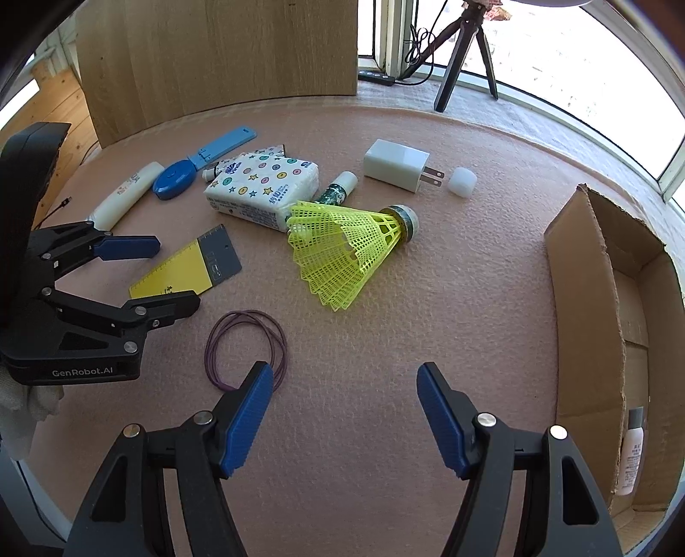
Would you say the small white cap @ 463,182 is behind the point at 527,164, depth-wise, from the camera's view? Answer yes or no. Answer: No
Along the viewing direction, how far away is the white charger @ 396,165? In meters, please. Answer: 0.183 meters
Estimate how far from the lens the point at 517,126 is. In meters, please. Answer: 0.276 meters
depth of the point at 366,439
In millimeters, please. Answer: 125 millimeters
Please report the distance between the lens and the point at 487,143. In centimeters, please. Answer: 23.7 centimeters
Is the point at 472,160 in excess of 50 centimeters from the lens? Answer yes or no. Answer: No
